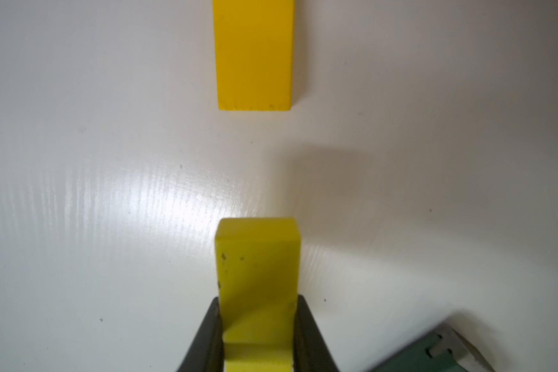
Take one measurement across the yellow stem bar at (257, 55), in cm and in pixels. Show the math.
Real size ~ 2.8 cm
Opposite edges: (215, 55), (293, 55)
Size in pixels = 293 - 215 = 78 px
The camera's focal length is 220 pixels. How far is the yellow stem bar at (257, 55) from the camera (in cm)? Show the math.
Distance = focal length * real size / size in pixels = 220 * 2.8 / 78 = 7.9 cm
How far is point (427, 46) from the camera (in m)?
0.090
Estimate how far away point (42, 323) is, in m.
0.143
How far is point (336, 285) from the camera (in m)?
0.127
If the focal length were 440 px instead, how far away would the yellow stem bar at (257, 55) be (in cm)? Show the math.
Distance = focal length * real size / size in pixels = 440 * 2.8 / 78 = 15.8 cm
